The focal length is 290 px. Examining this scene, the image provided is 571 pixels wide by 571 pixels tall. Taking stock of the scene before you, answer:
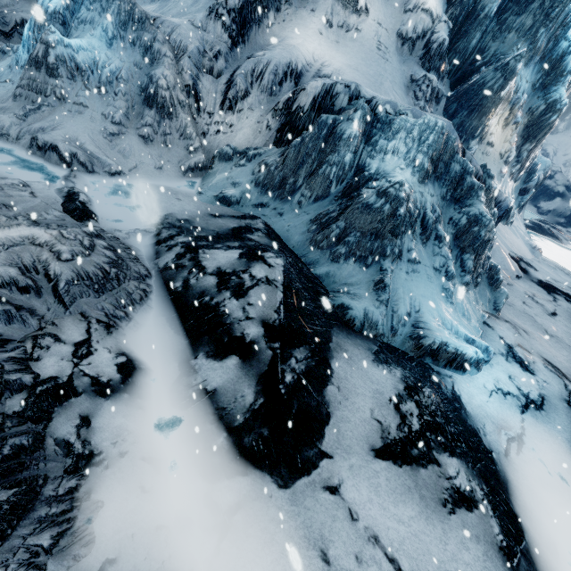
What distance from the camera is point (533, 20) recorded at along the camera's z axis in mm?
19047

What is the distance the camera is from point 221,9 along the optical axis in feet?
40.9

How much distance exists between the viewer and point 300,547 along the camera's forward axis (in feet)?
13.9

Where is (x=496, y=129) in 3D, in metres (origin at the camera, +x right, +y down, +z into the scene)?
(15.13, -11.16, 20.47)

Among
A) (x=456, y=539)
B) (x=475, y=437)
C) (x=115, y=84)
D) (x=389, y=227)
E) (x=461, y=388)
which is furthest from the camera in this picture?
(x=115, y=84)

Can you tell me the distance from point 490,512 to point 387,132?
11228 mm

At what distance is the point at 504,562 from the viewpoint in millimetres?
4773

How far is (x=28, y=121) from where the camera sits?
31.1 ft

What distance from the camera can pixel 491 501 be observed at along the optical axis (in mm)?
5477

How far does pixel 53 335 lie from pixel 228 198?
750 cm

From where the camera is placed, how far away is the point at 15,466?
3518mm

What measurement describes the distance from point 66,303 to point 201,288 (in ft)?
8.32

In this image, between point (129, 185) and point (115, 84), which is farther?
point (115, 84)

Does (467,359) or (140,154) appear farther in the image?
(140,154)

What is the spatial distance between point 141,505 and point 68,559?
88cm

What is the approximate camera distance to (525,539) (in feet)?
17.9

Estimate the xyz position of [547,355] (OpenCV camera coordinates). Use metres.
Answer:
(9.94, 2.66, 10.84)

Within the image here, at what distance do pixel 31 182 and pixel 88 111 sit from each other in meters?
4.07

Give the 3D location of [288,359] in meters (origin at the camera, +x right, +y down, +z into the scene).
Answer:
(0.06, 1.54, 5.89)

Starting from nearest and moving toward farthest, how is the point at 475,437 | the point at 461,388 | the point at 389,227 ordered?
the point at 475,437 → the point at 461,388 → the point at 389,227

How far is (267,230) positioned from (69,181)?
6.27 m

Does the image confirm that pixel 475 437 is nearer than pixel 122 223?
Yes

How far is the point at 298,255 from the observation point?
31.8ft
